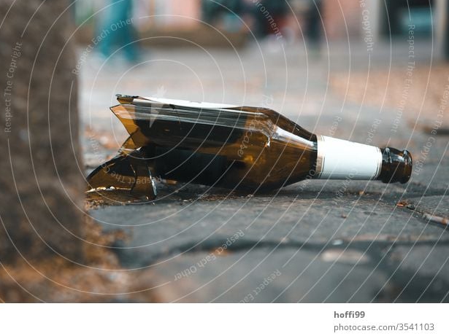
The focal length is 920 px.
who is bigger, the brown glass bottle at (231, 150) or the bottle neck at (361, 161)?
The brown glass bottle
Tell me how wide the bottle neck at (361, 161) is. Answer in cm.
Around 2.6 cm
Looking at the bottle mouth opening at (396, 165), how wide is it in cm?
Around 2.5 cm
